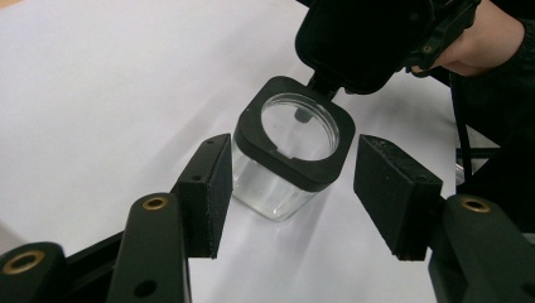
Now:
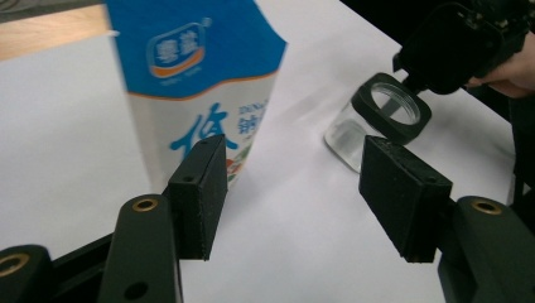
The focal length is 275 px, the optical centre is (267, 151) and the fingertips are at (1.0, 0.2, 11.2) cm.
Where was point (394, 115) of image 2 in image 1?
[304, 139]
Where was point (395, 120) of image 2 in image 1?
[301, 158]
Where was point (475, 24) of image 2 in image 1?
out of view
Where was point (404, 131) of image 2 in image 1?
[317, 175]
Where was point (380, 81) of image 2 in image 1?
[275, 93]
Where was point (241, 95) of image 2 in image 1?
out of view
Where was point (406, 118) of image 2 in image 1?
[323, 138]
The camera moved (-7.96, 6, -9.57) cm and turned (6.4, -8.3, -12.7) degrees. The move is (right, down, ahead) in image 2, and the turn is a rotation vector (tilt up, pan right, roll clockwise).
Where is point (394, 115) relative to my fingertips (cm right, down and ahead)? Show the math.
Same point in image 1: (304, 139)
Lens distortion: small
Without the rotation = (304, 139) rotated by (-6.4, 8.3, 12.7) degrees = (344, 183)
Shift in y = 183 - 115 = 68 px
Pixels from centre = 183 - 151 = 32 px
Depth = (focal length * move down - pixels from centre * move ahead) / shift = (275 * 6 - 32 * (-9.57)) / 68 = (1650 - (-306.24)) / 68 = 1956.24 / 68 = 28.8 cm
Right of the camera = (x - centre x) * depth / focal length = (394 - 267) * 28.8 / 275 = 13.3 cm
Down from the camera = (y - centre y) * depth / focal length = (115 - 151) * 28.8 / 275 = -3.8 cm
Offset = (right, down, depth) - fingertips = (13.3, -3.8, 28.8) - (1.0, 0.2, 11.2) = (12.3, -4.0, 17.6) cm
Between the fingers? no
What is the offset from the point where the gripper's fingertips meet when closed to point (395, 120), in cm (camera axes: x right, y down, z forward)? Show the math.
Same point in image 1: (301, 158)
Lens distortion: small
Without the rotation = (301, 158) rotated by (-6.4, 8.3, 12.7) degrees = (337, 202)
Shift in y = 202 - 120 = 82 px
Pixels from centre = 202 - 151 = 51 px
Depth = (focal length * move down - pixels from centre * move ahead) / shift = (275 * 6 - 51 * (-9.57)) / 82 = (1650 - (-488.07)) / 82 = 2138.07 / 82 = 26.1 cm
Right of the camera = (x - centre x) * depth / focal length = (395 - 267) * 26.1 / 275 = 12.1 cm
Down from the camera = (y - centre y) * depth / focal length = (120 - 151) * 26.1 / 275 = -2.9 cm
Offset = (right, down, depth) - fingertips = (12.1, -2.9, 26.1) - (1.0, 0.2, 11.2) = (11.1, -3.1, 14.9) cm
Between the fingers? no
